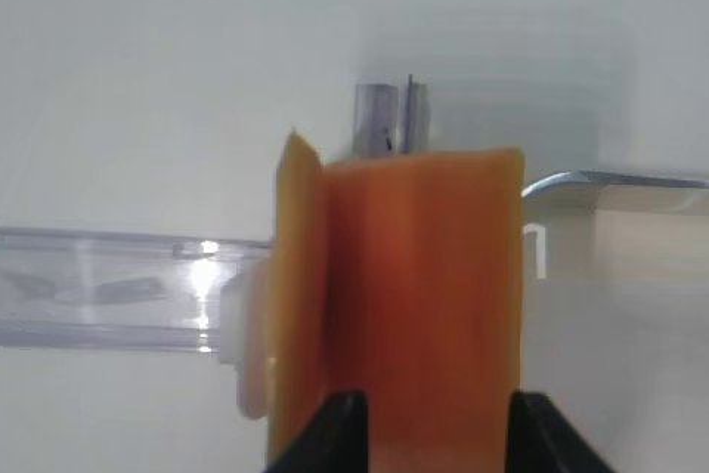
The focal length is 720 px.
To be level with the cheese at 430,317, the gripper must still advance 4.3 cm.
